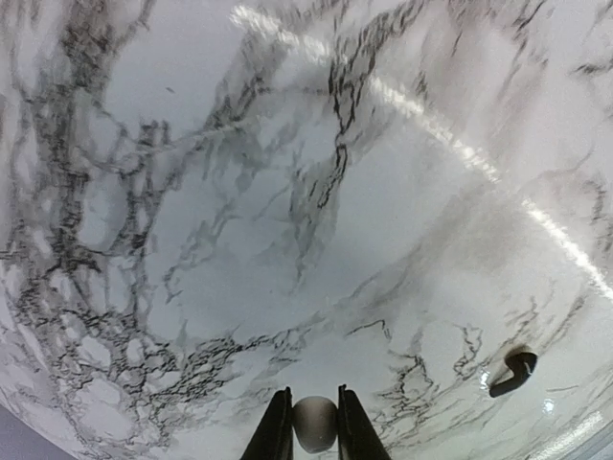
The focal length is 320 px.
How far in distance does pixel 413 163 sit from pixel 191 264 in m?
0.085

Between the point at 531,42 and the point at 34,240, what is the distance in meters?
0.217

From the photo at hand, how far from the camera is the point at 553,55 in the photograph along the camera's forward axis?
72 mm

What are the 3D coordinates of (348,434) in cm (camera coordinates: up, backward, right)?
(-4.8, -6.8, 0.9)

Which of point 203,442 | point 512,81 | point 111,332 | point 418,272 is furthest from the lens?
point 203,442

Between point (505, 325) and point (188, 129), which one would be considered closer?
point (188, 129)

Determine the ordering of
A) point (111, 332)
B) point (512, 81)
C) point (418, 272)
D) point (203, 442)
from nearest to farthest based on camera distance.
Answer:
point (512, 81), point (418, 272), point (111, 332), point (203, 442)

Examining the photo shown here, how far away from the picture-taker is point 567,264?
0.102 m

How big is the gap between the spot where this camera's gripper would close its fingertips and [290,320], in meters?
0.037

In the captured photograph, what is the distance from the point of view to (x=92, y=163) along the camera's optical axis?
0.100 m

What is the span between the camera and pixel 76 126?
94mm

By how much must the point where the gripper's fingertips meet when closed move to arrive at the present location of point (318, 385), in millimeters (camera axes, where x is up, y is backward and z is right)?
(-15, -45, 2)

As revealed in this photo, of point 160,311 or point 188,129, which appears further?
point 160,311

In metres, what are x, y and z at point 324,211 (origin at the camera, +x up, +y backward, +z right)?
(0.008, -0.102, 0.004)

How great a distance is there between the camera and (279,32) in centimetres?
7.9

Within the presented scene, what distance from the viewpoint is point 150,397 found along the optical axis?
15.9cm

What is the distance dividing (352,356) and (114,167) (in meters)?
0.119

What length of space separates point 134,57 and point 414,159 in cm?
9.5

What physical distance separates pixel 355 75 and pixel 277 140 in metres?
0.030

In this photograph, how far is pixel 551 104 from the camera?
3.11 inches

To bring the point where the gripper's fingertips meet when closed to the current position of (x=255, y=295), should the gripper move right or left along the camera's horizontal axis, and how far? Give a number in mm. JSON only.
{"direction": "left", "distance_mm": 22}

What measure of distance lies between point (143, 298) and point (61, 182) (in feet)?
0.199

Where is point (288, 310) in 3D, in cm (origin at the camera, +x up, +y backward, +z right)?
(-2.8, -12.0, -0.9)

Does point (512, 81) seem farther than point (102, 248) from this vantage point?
No

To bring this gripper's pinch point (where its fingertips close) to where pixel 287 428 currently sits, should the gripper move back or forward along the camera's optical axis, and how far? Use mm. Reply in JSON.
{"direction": "back", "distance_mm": 18}

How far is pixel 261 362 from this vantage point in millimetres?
134

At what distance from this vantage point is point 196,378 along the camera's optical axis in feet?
0.473
